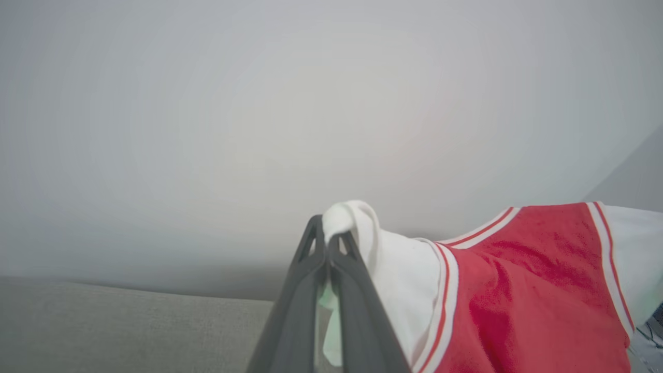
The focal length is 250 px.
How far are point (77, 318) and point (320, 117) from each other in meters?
0.308

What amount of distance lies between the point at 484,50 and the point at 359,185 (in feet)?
0.707

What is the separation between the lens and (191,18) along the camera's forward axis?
235 millimetres

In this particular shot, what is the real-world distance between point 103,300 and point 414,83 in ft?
1.309

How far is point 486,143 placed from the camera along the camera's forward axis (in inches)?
13.57

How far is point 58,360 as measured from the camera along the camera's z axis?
19.0cm

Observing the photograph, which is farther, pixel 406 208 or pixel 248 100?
pixel 406 208

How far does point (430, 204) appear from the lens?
39.5cm

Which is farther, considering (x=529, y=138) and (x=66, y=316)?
(x=529, y=138)

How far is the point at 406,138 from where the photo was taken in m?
0.327

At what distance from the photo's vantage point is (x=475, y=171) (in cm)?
36.9

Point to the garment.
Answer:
[522,290]

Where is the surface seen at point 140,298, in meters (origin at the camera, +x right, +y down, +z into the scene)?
(-0.199, 0.126, 0.261)

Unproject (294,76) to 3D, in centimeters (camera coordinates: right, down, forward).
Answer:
(-3.8, -10.8, 27.1)

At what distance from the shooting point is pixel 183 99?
27.4 cm

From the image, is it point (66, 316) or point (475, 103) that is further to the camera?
point (475, 103)

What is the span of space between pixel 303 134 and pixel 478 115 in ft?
0.728

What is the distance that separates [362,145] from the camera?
32.5 cm
